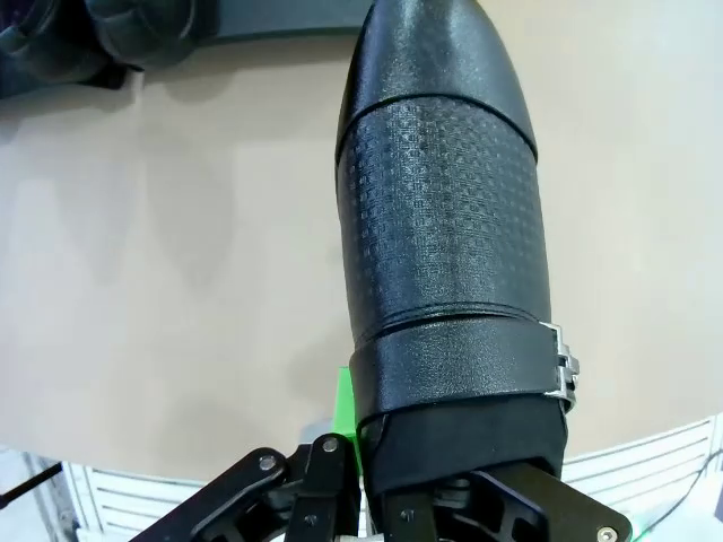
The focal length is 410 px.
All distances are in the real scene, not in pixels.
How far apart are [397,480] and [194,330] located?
10.36 inches

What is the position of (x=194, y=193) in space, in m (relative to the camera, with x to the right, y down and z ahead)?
(-0.138, -0.068, 0.307)

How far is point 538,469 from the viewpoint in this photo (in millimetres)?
84

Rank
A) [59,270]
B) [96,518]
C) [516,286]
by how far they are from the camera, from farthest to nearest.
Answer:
[96,518]
[59,270]
[516,286]

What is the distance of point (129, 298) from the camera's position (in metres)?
0.305

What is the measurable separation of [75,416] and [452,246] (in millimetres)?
384

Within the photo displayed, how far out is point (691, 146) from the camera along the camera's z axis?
0.322m

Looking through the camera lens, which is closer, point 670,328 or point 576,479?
point 670,328

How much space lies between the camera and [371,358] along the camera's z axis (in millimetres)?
104

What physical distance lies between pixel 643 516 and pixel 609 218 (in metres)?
0.498

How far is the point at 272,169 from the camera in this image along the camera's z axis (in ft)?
1.015

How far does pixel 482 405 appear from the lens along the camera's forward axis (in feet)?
0.300

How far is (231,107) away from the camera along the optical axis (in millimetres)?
308

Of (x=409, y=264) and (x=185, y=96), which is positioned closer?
(x=409, y=264)

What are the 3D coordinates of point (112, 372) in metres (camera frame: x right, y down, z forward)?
(-0.222, 0.083, 0.305)

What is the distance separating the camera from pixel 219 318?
1.011 ft

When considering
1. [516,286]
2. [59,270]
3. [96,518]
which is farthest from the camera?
[96,518]

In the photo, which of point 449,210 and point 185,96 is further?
point 185,96

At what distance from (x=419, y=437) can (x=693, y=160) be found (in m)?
0.438

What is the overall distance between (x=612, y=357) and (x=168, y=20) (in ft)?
1.407

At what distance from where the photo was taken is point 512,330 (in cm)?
9.9

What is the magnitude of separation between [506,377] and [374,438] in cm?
3.6

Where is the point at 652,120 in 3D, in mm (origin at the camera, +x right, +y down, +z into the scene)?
(289, -159, 320)
